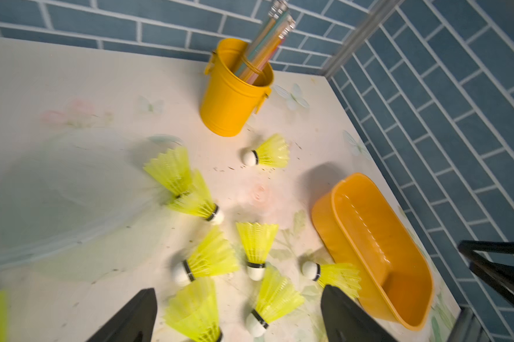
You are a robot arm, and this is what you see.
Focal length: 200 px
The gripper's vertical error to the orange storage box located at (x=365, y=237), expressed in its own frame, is 8.6 inches down.
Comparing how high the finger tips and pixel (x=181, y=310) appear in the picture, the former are higher.
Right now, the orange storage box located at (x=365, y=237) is 17.7 inches from the gripper tips.
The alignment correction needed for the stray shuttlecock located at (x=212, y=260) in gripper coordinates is 1.3 inches left and 4.2 inches down.
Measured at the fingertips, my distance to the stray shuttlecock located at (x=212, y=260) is 6.2 inches.
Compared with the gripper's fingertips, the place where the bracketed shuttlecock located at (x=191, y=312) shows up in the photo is lower.
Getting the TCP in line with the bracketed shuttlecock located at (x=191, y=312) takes 2.1 inches left and 5.2 inches down.
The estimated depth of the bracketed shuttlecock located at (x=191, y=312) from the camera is 8.5 inches.
